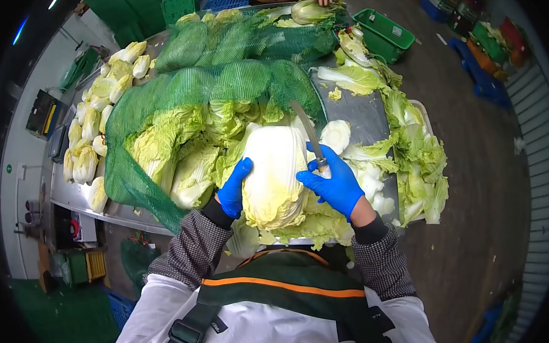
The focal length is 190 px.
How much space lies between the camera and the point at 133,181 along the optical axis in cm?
42.0

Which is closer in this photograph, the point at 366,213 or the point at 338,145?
the point at 366,213

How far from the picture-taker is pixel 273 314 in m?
0.190

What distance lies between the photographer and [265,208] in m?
0.306

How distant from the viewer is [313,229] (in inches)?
18.42

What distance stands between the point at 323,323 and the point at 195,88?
54.2 centimetres

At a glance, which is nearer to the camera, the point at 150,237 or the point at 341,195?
the point at 341,195

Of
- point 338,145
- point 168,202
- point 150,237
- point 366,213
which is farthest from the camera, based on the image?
point 150,237

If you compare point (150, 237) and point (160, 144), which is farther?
point (150, 237)

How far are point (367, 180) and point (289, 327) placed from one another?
42.6cm

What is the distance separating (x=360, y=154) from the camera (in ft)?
1.744

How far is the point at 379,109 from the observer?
0.560 meters

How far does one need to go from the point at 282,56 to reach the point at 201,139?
0.437 m

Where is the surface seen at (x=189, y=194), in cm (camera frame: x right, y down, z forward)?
(-22.8, 6.0, 48.1)

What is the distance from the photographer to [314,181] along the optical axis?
11.14 inches

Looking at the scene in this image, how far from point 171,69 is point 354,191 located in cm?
72.7

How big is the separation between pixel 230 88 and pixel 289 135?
25.2cm

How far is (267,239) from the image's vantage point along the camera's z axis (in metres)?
0.496

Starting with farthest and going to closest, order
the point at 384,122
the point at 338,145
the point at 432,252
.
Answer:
1. the point at 432,252
2. the point at 384,122
3. the point at 338,145

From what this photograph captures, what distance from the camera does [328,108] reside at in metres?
0.598

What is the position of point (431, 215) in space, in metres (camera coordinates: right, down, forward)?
(0.686, 0.190, 0.617)

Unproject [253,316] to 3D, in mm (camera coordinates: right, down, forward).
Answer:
(-26, 170, 177)

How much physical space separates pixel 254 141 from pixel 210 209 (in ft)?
0.550
